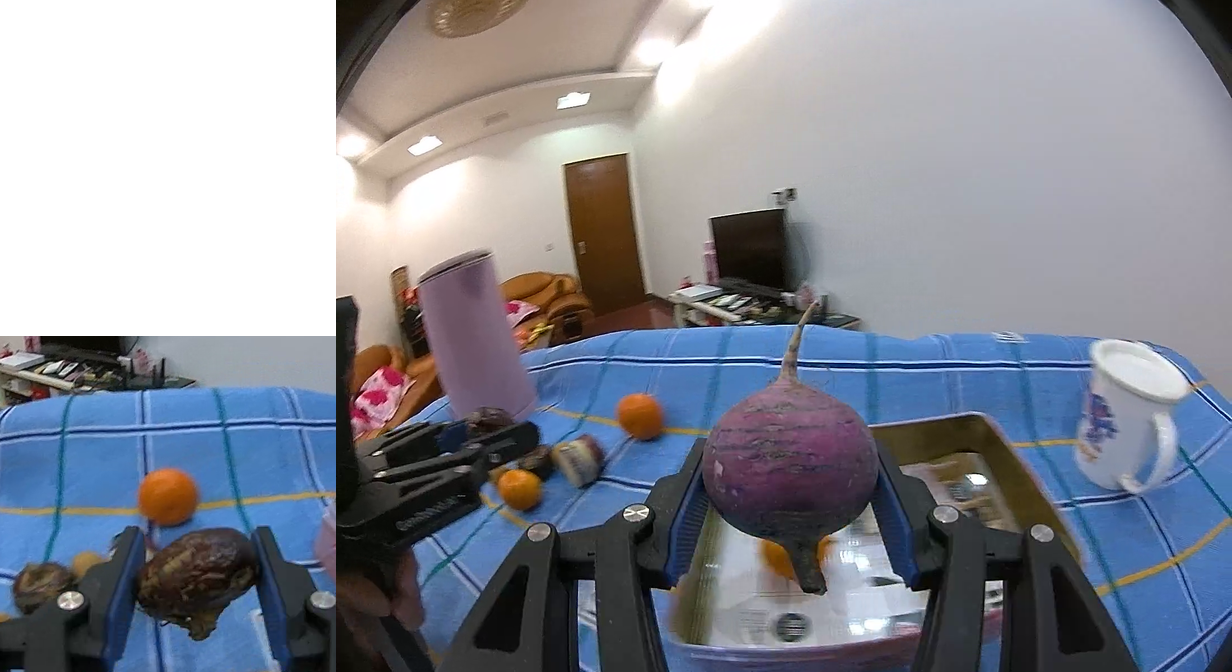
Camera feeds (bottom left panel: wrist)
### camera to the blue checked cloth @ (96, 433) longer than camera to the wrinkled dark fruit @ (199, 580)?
yep

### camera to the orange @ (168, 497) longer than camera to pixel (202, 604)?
yep

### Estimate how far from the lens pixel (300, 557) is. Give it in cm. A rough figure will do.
about 24 cm

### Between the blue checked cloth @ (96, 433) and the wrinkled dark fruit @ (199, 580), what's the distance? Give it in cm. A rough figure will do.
about 25 cm

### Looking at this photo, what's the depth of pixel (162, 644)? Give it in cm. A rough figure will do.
about 19 cm

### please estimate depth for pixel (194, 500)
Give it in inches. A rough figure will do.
about 10 in

